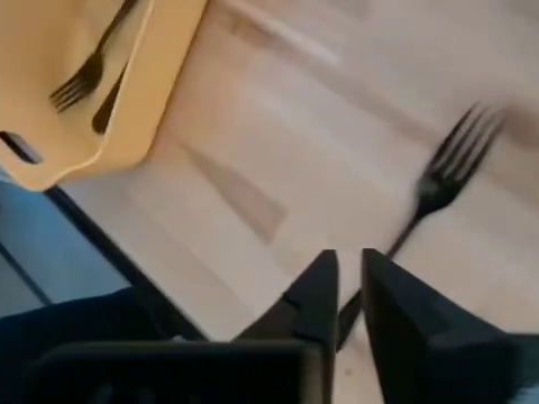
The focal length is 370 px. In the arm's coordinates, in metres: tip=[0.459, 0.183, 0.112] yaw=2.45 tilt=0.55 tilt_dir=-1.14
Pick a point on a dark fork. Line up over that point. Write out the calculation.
Dark fork: at (444, 191)
Where the gripper would land: (430, 212)
Offset right in the image ≈ 0.007 m
Offset up in the image ≈ 0.012 m
Image right, in the arm's axes = (cos(yaw), sin(yaw)) = (cos(2.45), sin(2.45)) = (-0.770, 0.638)
Image up, in the arm's axes = (-sin(yaw), cos(yaw)) = (-0.638, -0.770)
Move = offset right × image right + offset up × image up = 0.007 × (-0.770, 0.638) + 0.012 × (-0.638, -0.770) = (-0.013, -0.005) m
New position = tip + move = (0.459, 0.183) + (-0.013, -0.005) = (0.446, 0.178) m
Length of the move = √((-0.013)² + (-0.005)²) = 0.014 m
Lined up before moving (within 0.02 m)? 0.014 < 0.02, so yes
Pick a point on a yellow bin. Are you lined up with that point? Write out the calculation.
Yellow bin: at (17, 62)
Where the gripper would land: (430, 212)
Offset right in the image ≈ -0.312 m
Offset up in the image ≈ 0.108 m
Image right, in the arm's axes = (cos(yaw), sin(yaw)) = (cos(2.45), sin(2.45)) = (-0.770, 0.638)
Image up, in the arm's axes = (-sin(yaw), cos(yaw)) = (-0.638, -0.770)
Move = offset right × image right + offset up × image up = -0.312 × (-0.770, 0.638) + 0.108 × (-0.638, -0.770) = (0.171, -0.282) m
New position = tip + move = (0.459, 0.183) + (0.171, -0.282) = (0.630, -0.099) m
Length of the move = √(0.171² + (-0.282)²) = 0.330 m
Lined up (within 0.02 m)? 0.330 ≥ 0.02, so no
